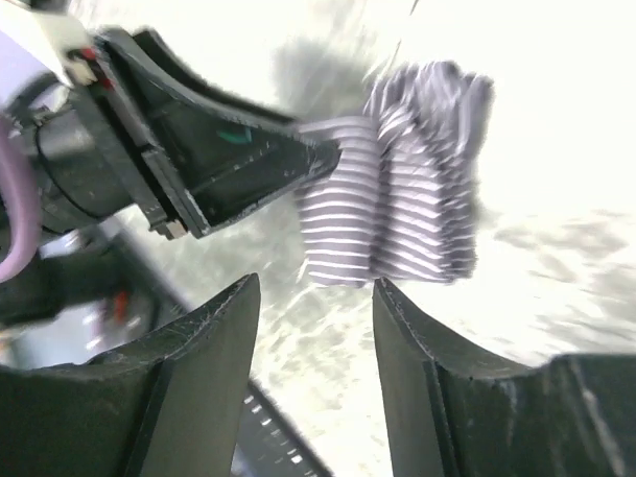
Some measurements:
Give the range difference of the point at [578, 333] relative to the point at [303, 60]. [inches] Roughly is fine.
-4 inches
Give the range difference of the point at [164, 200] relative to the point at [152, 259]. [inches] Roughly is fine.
-9 inches
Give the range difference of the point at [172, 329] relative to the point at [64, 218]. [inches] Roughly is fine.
-5 inches
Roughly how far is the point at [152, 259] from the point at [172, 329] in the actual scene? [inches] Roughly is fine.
15 inches
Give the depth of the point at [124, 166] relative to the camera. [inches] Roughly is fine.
8 inches
